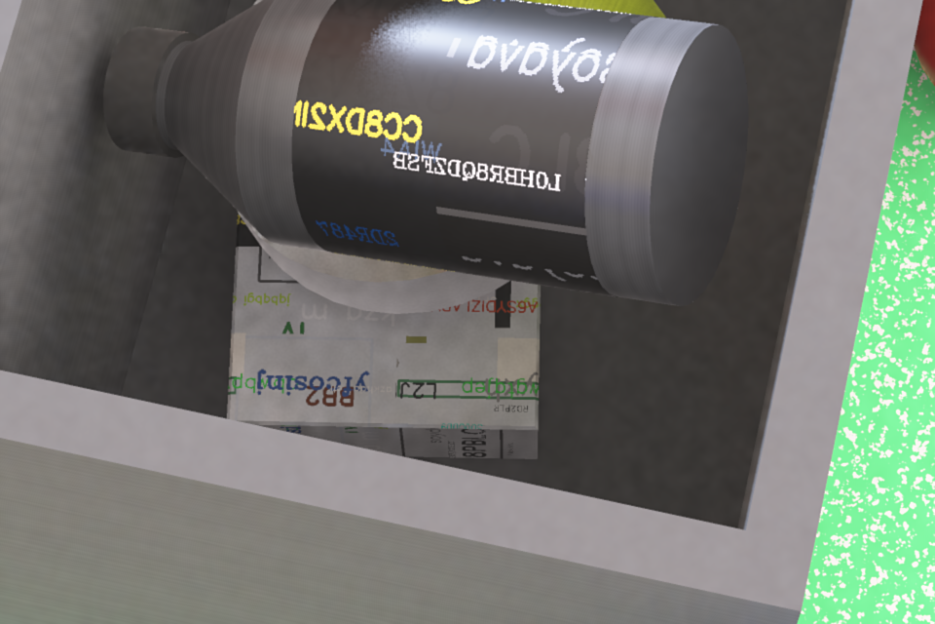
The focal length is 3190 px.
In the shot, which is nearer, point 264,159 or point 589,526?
point 589,526

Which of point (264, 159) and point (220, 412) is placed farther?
point (220, 412)

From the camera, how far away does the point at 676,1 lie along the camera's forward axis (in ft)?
2.996

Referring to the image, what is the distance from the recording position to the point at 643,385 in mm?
875

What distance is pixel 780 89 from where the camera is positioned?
2.964ft

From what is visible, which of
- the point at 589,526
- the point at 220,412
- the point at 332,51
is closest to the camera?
the point at 589,526

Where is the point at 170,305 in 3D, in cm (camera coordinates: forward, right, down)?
(88.5, -8.2, -0.2)

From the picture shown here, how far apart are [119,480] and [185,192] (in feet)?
0.822

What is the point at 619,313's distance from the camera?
2.893ft

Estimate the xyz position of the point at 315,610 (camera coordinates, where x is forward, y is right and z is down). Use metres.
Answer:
(0.724, -0.035, 0.068)

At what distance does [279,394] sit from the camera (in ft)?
2.776

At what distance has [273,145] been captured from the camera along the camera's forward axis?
71.7 centimetres

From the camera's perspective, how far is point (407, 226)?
0.713 metres

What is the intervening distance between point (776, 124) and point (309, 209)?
0.717ft

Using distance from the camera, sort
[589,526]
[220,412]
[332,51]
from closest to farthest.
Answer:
[589,526] → [332,51] → [220,412]

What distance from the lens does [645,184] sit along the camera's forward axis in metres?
0.682

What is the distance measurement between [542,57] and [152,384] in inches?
8.66

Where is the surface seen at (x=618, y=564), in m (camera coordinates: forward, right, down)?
(0.634, 0.030, 0.050)

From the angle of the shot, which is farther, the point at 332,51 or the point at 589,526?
the point at 332,51

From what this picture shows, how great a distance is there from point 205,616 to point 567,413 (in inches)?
6.07

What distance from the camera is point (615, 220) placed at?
27.09 inches

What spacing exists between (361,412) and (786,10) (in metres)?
0.177

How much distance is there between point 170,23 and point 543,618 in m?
0.230
